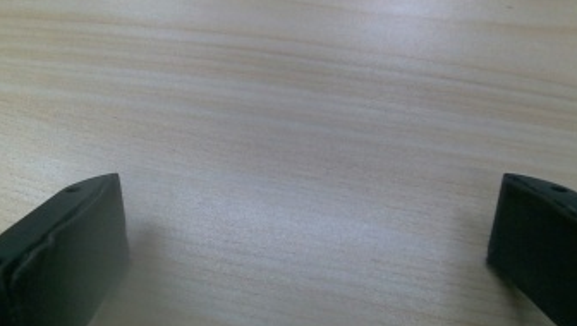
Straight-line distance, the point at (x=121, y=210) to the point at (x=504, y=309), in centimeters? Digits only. 9.4
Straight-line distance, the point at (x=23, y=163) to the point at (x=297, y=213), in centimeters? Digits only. 8.2
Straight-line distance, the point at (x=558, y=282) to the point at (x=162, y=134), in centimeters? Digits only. 10.2
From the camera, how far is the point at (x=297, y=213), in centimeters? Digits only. 10.3
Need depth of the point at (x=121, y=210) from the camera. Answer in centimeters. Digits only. 8.0
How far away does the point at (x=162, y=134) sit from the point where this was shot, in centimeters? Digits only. 11.2
